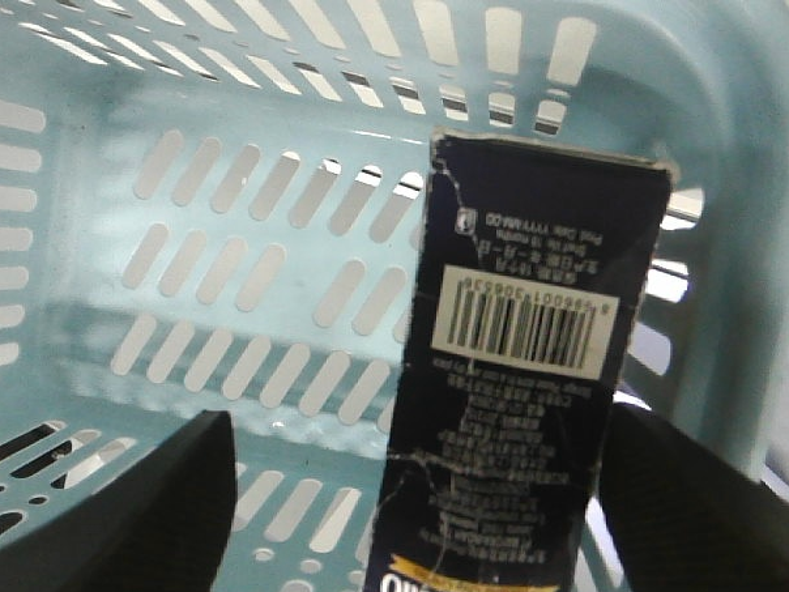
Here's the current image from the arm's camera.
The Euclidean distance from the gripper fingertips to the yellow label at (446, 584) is 1 inch.
